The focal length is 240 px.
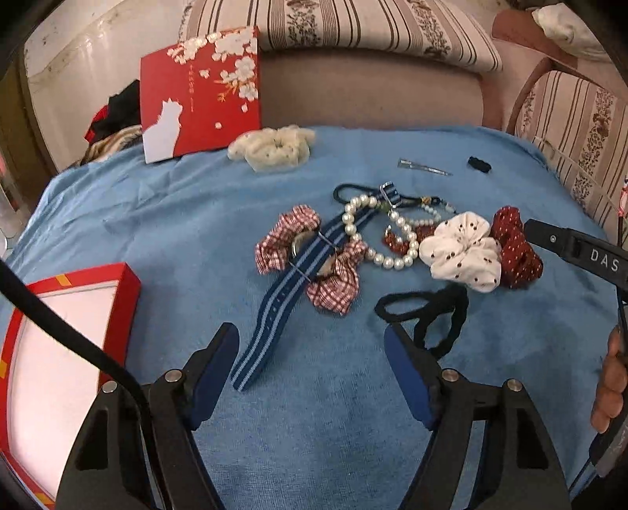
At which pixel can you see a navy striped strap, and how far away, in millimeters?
(291, 283), 166 millimeters

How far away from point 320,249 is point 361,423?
0.126m

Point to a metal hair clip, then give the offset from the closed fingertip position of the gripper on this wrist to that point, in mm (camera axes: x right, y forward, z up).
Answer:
[422,167], offset (160, 175, 174)

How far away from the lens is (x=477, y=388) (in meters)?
0.060

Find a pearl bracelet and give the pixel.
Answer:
(377, 235)

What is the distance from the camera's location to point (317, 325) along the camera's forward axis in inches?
6.59

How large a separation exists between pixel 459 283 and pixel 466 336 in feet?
0.159

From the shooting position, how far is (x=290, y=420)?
4.93 inches

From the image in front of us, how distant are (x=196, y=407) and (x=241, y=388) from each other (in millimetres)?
84

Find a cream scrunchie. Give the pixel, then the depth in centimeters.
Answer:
[271, 147], 29.7 centimeters

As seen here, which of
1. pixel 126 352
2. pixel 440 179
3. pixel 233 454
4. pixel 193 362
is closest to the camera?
pixel 193 362

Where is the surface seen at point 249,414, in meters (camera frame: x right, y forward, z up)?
(-0.040, 0.127, -0.095)

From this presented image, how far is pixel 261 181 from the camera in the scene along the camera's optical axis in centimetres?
27.7

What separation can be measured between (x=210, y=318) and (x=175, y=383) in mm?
109

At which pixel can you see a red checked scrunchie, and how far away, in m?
(338, 289), 0.172 m

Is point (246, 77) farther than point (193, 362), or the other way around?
point (246, 77)

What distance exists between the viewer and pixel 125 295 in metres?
0.160

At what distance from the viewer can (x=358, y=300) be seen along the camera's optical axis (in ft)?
0.588

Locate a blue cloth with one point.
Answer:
[165, 220]

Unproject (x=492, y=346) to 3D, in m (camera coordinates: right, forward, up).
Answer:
(0.143, 0.144, -0.066)

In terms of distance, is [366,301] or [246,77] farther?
[246,77]

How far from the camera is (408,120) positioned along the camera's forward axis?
43.8 centimetres

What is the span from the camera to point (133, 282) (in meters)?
0.176
